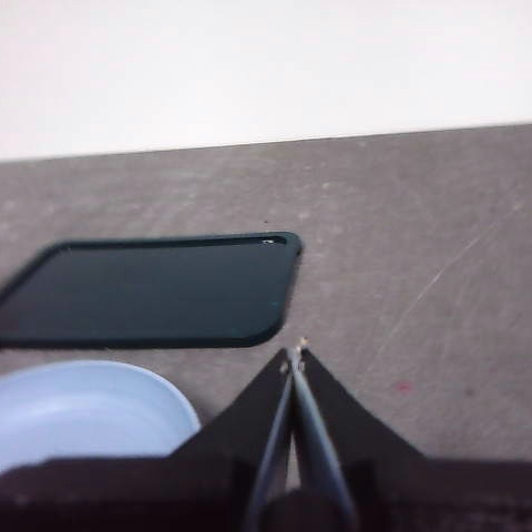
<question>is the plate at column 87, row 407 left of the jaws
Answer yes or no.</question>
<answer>Yes.</answer>
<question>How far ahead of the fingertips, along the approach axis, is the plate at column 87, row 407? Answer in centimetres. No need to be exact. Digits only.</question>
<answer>16</answer>
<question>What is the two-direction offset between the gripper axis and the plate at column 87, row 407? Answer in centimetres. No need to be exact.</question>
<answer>13 left / 13 down</answer>
